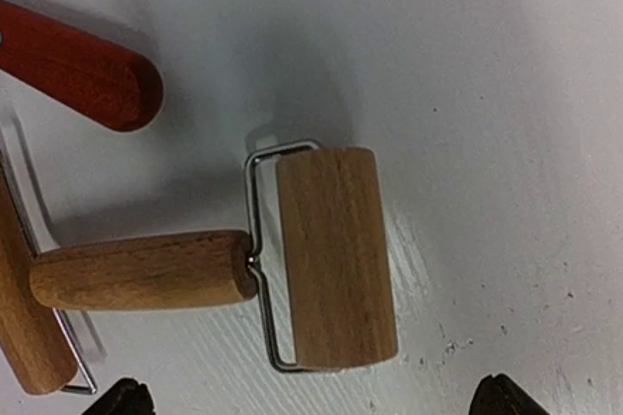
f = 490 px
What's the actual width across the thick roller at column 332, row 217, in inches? 1in
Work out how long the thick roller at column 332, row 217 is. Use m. 0.06m
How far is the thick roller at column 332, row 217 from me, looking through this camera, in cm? 13cm
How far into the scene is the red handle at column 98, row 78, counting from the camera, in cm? 15cm
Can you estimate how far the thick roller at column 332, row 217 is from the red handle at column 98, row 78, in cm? 9cm
